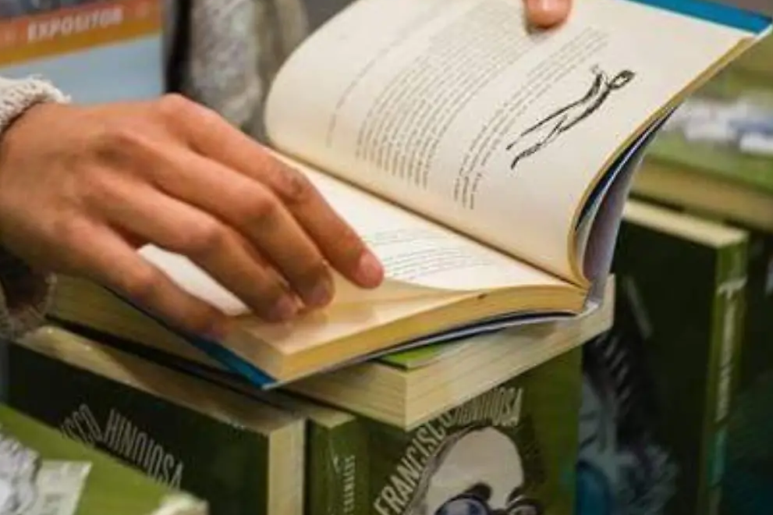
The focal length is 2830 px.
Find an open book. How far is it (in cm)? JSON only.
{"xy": [465, 159], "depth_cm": 106.5}
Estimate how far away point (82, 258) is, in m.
0.939
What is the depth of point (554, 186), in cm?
102.9
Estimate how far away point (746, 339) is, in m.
1.253
